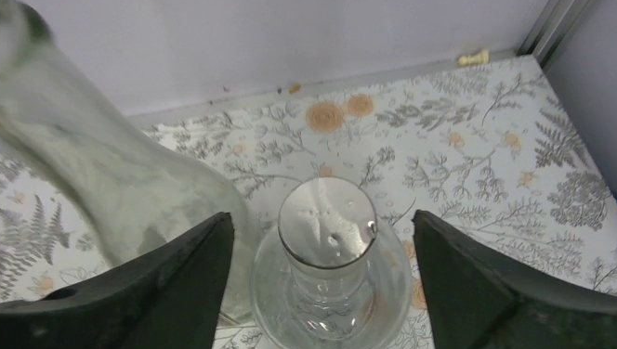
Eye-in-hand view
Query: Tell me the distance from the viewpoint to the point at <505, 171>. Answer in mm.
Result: 390 millimetres
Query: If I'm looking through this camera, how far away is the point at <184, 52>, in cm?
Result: 39.0 centimetres
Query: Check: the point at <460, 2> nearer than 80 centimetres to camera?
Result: yep
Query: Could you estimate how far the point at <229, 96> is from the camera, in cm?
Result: 45.0 centimetres
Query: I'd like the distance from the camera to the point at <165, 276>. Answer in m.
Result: 0.091 metres
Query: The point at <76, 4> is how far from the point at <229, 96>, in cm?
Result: 16.7 centimetres
